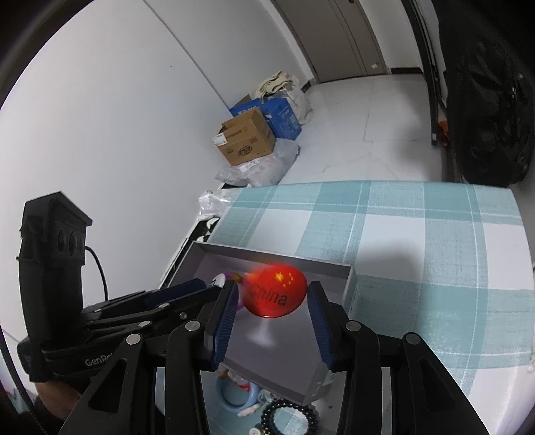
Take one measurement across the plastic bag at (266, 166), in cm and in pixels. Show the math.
True span ≈ 42.7 cm
Endpoints: (232, 185), (299, 149)
Span in pixels = sqrt((299 - 232)^2 + (185 - 149)^2) = 76 px
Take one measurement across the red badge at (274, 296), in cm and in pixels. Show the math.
True span ≈ 3.4 cm
Endpoints: (274, 264), (274, 317)
Span in pixels = 317 - 264 = 53 px
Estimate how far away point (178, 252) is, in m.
1.00
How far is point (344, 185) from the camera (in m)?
0.26
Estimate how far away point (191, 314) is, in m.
0.12
